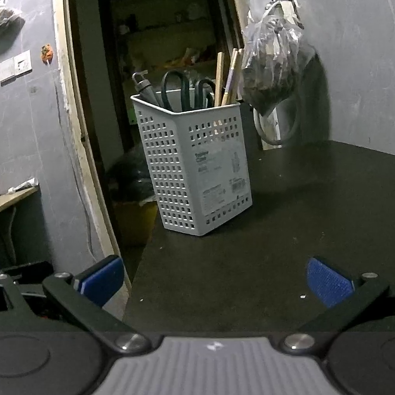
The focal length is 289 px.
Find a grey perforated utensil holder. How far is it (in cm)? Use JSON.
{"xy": [198, 163], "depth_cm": 31.2}
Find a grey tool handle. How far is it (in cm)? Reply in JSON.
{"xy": [144, 85], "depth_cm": 32.1}
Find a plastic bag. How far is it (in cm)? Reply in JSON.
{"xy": [273, 70], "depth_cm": 70.7}
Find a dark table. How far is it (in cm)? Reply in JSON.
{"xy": [347, 213], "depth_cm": 31.4}
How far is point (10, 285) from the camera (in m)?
0.07
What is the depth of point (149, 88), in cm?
32.4
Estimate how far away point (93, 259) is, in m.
1.09
